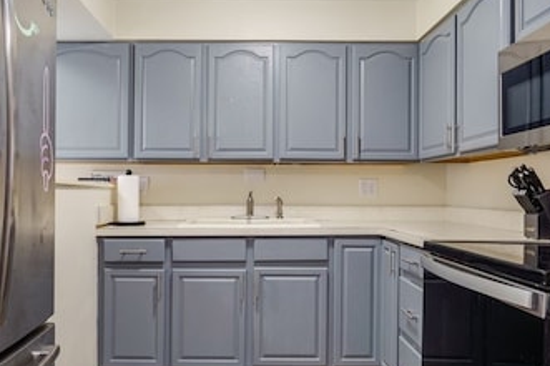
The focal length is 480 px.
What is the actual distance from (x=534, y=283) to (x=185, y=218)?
7.79ft

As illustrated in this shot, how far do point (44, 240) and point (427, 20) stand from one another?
251 cm

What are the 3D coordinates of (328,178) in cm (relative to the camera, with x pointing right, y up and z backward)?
(35, 3, -330)

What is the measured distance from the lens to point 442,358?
1653mm

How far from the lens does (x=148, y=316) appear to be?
263cm

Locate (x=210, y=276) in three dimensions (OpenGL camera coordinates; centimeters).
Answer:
(-37, -52, -267)

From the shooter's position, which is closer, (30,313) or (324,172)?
(30,313)

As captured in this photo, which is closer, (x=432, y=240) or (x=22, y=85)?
(x=22, y=85)

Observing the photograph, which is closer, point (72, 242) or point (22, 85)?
point (22, 85)

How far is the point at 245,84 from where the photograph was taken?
2987mm

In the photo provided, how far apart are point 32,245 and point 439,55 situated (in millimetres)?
2311

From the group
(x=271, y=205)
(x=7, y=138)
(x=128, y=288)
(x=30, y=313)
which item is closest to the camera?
(x=7, y=138)

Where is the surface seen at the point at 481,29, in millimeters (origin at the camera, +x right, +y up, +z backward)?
(923, 692, -2222)

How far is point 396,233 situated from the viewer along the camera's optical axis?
8.22ft

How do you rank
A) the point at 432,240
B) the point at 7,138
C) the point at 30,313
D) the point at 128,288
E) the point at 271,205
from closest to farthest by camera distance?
the point at 7,138
the point at 30,313
the point at 432,240
the point at 128,288
the point at 271,205

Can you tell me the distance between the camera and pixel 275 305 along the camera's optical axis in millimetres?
2692

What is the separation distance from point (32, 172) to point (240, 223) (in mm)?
1845

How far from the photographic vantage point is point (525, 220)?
193 centimetres

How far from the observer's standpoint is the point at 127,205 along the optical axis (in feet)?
9.40

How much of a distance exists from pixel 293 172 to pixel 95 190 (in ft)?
4.30

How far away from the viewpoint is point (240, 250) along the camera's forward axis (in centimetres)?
267

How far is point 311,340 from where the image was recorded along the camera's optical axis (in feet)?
8.85

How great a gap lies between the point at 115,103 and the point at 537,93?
89.6 inches
